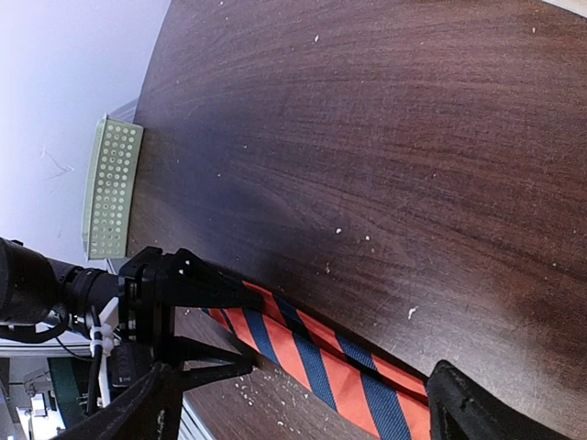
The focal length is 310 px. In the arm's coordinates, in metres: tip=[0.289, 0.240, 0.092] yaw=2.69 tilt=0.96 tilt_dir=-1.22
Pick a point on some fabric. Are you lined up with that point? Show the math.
Fabric: at (370, 391)
Going straight down, the gripper lands at: (413, 340)
Error right in the image: about -0.020 m
Error up in the image: about -0.029 m
Image right, in the arm's axes = (cos(yaw), sin(yaw)) = (cos(2.69), sin(2.69)) = (-0.900, 0.436)
Image up, in the arm's axes = (-sin(yaw), cos(yaw)) = (-0.436, -0.900)
Move = error right * image right + error up * image up = -0.020 * (-0.900, 0.436) + (-0.029) * (-0.436, -0.900) = (0.031, 0.017) m
Target = tip + move = (0.289, 0.240) + (0.031, 0.017) = (0.320, 0.257) m
Length of the move = sqrt(0.031^2 + 0.017^2) = 0.035 m
Lined up (within 0.02 m)? 0.035 >= 0.02, so no
